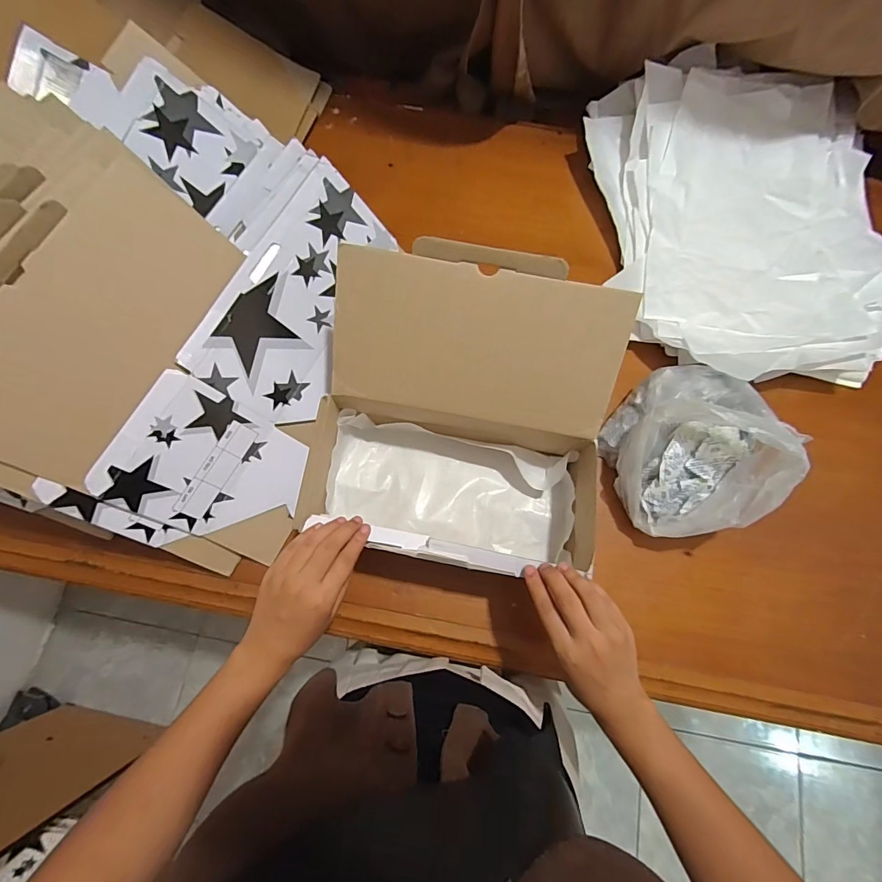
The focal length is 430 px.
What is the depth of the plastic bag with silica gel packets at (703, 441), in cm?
48.2
